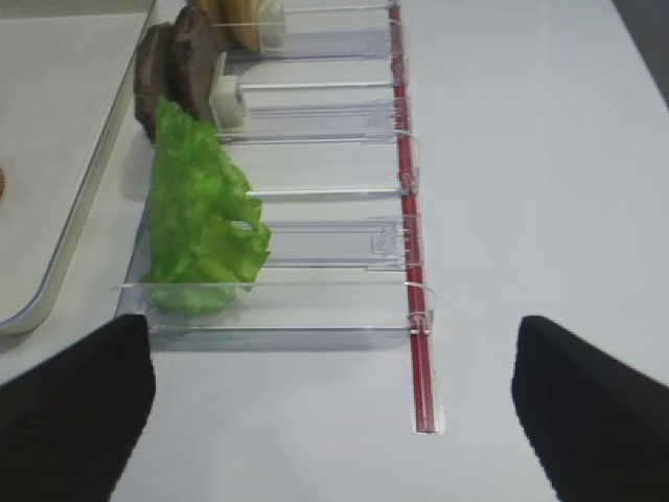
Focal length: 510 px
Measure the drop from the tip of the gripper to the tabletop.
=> 16.7cm.
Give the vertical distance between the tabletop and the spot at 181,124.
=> 9.3cm.
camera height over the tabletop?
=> 28.4cm.
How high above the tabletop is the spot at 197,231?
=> 5.4cm.
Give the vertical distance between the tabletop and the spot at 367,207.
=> 0.0cm.
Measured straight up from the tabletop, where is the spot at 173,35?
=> 8.9cm.
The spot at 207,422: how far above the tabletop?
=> 0.0cm.
